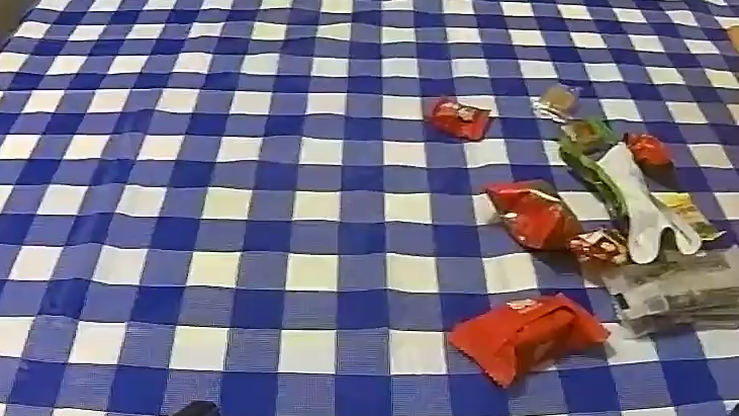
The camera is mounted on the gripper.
Query: I need the width of the red snack packet near (516, 336). [inches] Answer in JSON.
Result: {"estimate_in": 1.3}
Query: In the real world, how long is the red snack packet near (516, 336) (inches)? Answer in JSON.
Result: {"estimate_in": 2.4}
